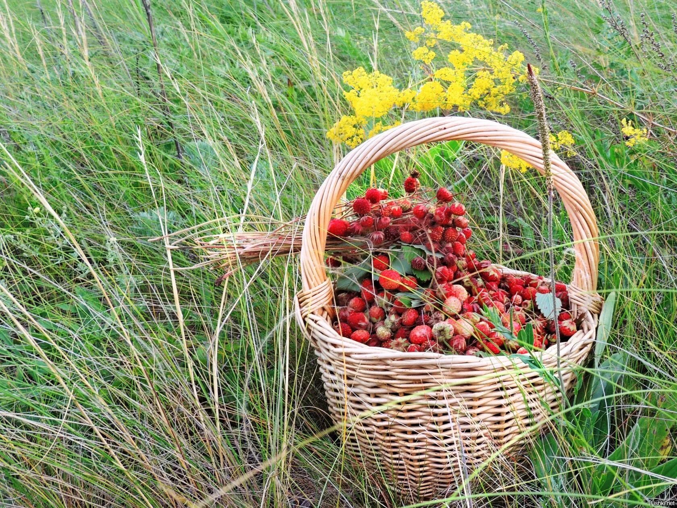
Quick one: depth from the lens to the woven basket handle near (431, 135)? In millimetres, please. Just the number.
622
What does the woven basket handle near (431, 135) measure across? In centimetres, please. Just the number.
18.2
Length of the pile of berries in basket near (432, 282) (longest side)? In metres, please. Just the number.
0.180
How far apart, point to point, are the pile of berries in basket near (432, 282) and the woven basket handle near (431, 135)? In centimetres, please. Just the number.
10.3
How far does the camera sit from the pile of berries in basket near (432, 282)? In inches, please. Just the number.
25.5
